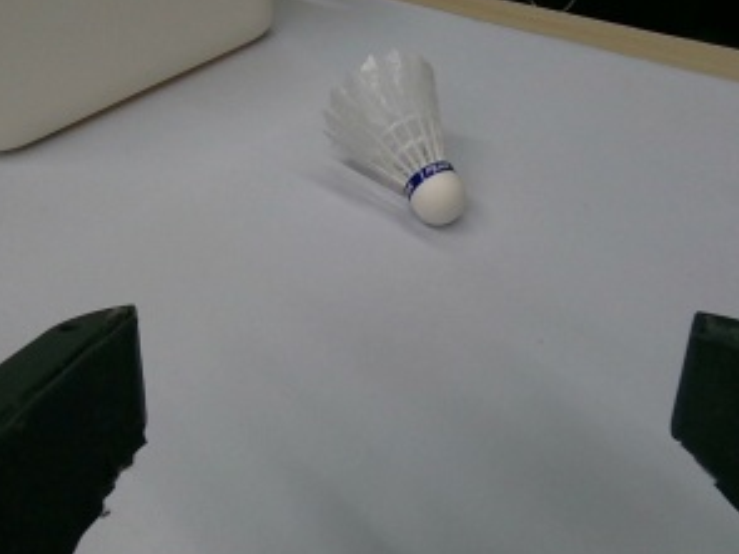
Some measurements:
Operator: What's the camera depth reading for the spot at pixel [705, 139]?
(a) 13.2 cm
(b) 61.7 cm
(c) 28.5 cm
Robot: c
Operator: Which one's nearer, the spot at pixel [534, 91] or the spot at pixel [354, 23]?
(a) the spot at pixel [534, 91]
(b) the spot at pixel [354, 23]
Robot: a
Operator: At what distance from the camera does the spot at pixel [281, 249] appear?
(a) 25.1 cm
(b) 15.2 cm
Robot: a
Operator: Compare the depth of the spot at pixel [16, 144] and the spot at pixel [404, 377]; which is closer to the camera?
(a) the spot at pixel [404, 377]
(b) the spot at pixel [16, 144]
Robot: a
Operator: How far away from the viewer does the spot at pixel [607, 477] sit?
(a) 9.5 cm
(b) 16.7 cm
Robot: b
